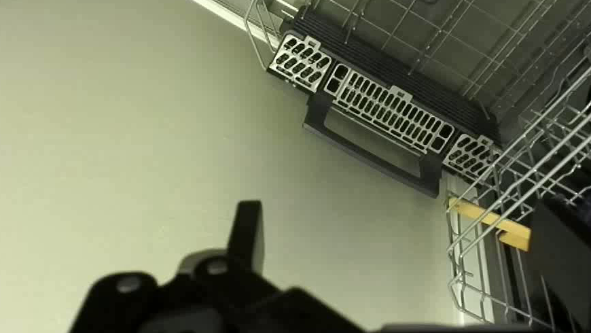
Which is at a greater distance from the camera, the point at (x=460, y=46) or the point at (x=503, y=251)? the point at (x=460, y=46)
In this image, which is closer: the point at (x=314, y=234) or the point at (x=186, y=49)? the point at (x=314, y=234)
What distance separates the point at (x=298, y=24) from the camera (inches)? 35.6 inches
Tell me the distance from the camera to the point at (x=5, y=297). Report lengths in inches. 19.0 inches
